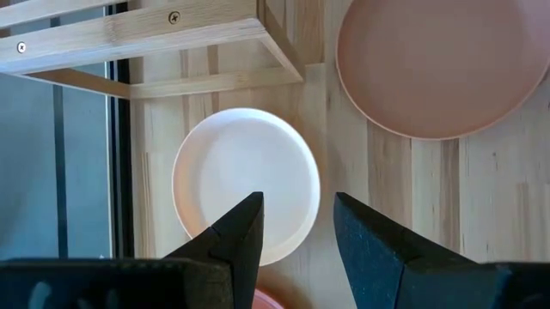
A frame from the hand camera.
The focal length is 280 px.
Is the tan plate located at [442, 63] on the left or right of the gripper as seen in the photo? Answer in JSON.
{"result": "right"}

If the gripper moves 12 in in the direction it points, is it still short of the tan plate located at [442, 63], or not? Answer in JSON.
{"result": false}

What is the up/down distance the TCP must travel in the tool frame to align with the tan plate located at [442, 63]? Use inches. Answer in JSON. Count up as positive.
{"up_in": 1.9}

